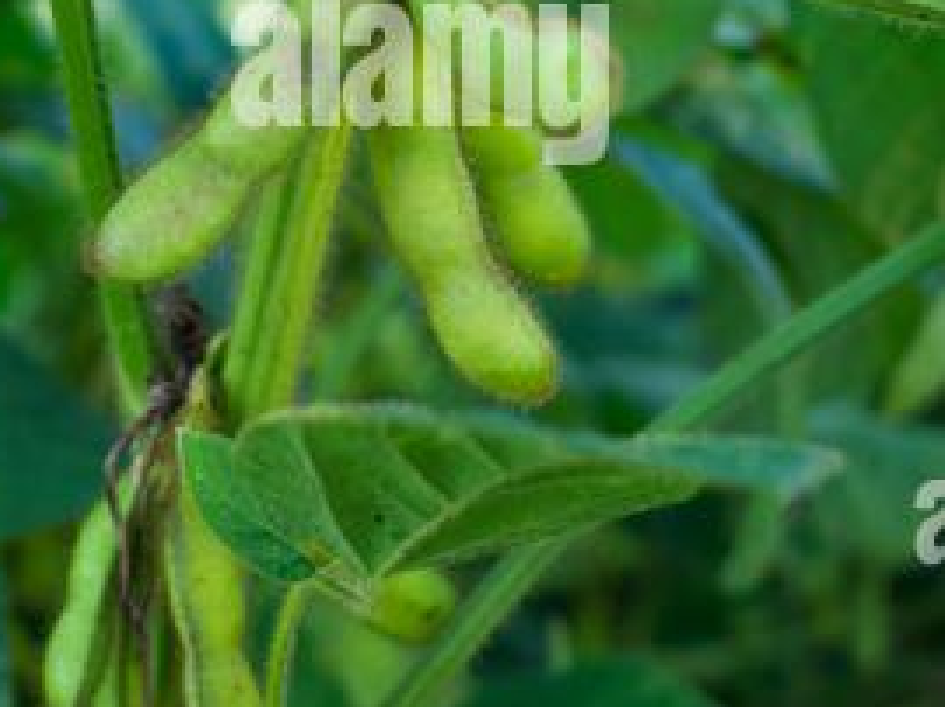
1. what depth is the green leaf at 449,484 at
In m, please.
Around 0.395 m.
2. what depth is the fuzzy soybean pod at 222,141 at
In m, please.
Around 0.401 m.
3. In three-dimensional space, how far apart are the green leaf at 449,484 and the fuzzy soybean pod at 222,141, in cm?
Around 4.1 cm.
